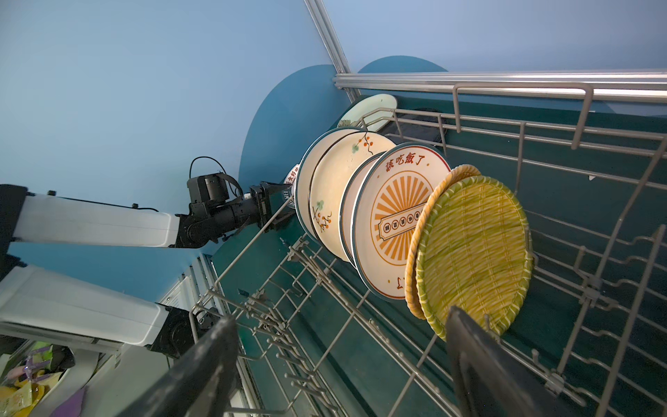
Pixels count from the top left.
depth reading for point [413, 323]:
0.35 metres
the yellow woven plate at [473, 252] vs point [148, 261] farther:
Point [148, 261]
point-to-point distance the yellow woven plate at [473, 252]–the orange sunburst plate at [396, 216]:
0.10 metres
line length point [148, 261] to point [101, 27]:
0.52 metres
